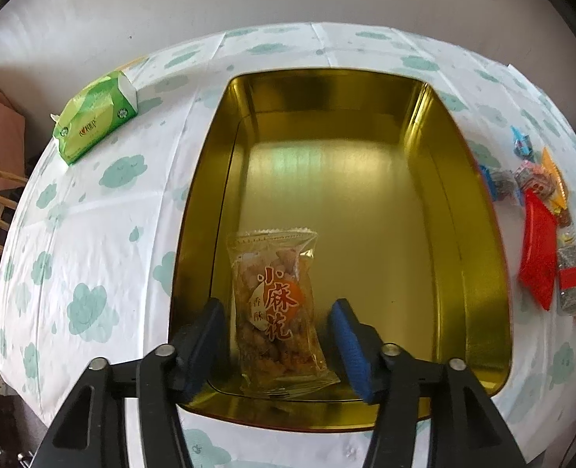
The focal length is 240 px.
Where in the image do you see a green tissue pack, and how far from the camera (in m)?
(95, 117), 0.210 m

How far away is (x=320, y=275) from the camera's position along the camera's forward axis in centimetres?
14.9

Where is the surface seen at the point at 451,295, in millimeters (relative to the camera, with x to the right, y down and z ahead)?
(113, 41, 134)

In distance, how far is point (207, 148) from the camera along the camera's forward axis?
0.136 metres

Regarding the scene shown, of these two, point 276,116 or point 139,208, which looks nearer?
point 139,208

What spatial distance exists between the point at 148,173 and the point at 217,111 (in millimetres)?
103

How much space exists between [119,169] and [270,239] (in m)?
0.201

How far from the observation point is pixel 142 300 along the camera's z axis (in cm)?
15.1

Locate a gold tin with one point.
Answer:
(474, 195)

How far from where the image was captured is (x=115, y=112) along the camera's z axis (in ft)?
0.735

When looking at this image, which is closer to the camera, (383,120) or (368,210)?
(368,210)

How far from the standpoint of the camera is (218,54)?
296mm

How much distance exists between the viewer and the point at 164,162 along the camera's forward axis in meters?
0.203

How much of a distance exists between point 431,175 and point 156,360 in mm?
218

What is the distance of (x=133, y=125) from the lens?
0.241 meters

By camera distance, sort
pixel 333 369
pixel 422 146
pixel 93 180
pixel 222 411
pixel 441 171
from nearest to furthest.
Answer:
pixel 222 411, pixel 333 369, pixel 441 171, pixel 422 146, pixel 93 180

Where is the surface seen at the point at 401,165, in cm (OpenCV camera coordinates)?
(9.5, -5.7, 17.9)

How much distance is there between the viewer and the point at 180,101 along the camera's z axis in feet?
0.803

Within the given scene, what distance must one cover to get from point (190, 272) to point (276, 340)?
0.056 meters
